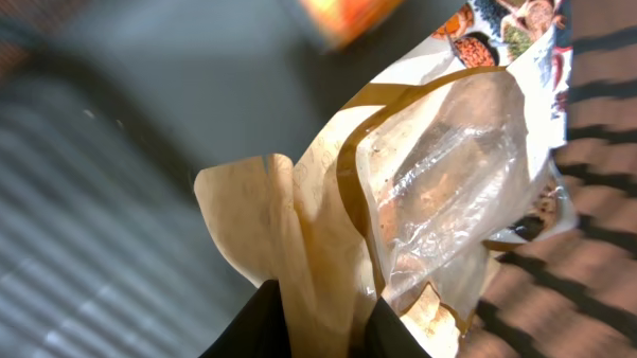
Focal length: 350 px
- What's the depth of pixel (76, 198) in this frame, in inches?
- Depth: 7.3 inches.
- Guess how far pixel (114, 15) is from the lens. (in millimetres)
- Pixel (114, 15) sits about 161 millimetres away.
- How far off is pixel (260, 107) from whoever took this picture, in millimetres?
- Pixel (260, 107) sits about 195 millimetres away.
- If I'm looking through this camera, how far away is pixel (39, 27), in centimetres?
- Roughly 14.3 centimetres from the viewpoint.
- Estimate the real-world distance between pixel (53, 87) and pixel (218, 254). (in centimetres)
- I'd say 12.2 centimetres.
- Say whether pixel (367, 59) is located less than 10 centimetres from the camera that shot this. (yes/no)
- no
